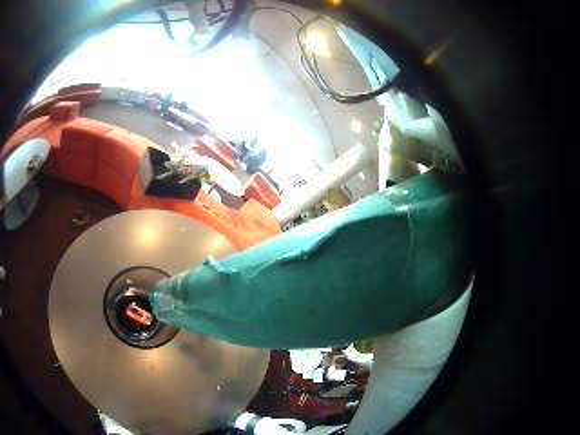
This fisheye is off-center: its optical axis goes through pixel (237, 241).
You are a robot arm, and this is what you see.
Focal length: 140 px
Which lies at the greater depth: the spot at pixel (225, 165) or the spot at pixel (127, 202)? The spot at pixel (225, 165).
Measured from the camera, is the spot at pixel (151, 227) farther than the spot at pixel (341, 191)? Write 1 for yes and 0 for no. 0
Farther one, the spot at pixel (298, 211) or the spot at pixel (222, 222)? The spot at pixel (298, 211).
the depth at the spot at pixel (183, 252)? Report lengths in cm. 53.5 cm.
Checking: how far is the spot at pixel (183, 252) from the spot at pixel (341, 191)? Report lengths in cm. 673.0 cm.
